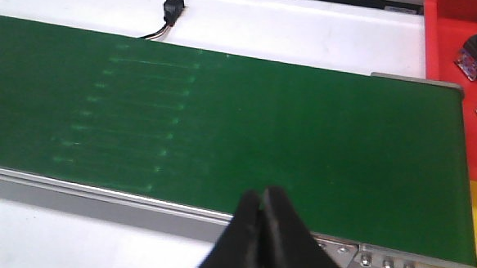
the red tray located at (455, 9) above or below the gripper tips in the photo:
above
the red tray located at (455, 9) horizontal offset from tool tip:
right by 23.0 centimeters
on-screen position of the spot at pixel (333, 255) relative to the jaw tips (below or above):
below
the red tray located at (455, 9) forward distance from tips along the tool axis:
38.6 centimeters
